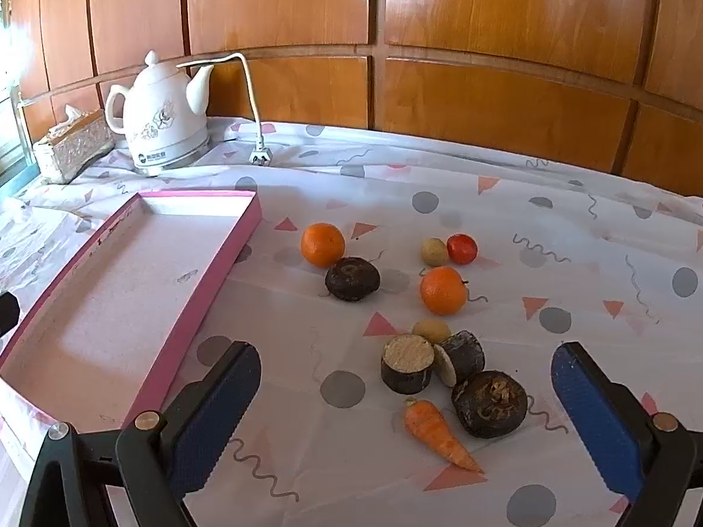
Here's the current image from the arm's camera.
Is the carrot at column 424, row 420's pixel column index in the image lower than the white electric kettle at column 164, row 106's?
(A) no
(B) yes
A
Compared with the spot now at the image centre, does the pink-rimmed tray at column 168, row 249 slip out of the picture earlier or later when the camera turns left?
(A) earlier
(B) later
B
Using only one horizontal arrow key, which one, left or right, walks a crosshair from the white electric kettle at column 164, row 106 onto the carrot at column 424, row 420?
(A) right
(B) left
A
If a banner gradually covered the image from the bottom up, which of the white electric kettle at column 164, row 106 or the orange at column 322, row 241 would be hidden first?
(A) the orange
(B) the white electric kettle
A
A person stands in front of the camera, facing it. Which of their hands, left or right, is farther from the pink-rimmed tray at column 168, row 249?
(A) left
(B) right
A
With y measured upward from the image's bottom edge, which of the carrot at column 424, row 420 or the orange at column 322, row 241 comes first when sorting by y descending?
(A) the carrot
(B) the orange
B
